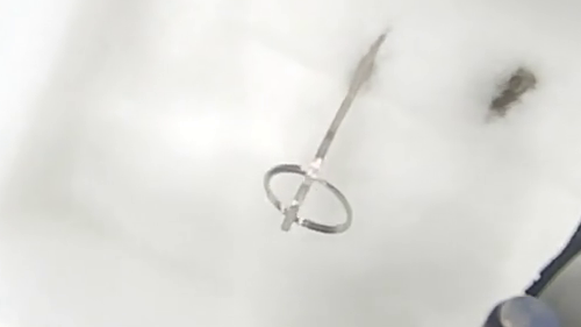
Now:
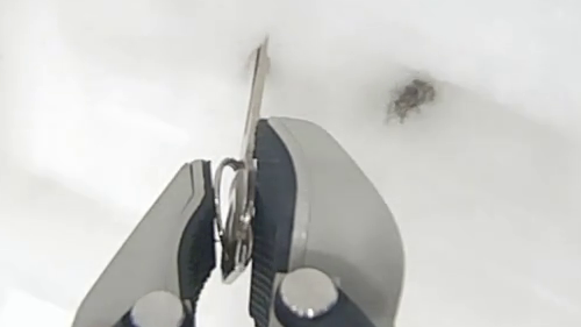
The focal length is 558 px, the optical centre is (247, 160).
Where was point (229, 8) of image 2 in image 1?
out of view
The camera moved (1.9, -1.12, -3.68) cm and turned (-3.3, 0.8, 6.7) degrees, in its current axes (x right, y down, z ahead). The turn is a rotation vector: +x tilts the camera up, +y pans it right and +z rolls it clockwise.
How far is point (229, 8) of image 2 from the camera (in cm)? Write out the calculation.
In image 1: out of view, so can't triangulate
Depth by eye ≈ 18.2 cm
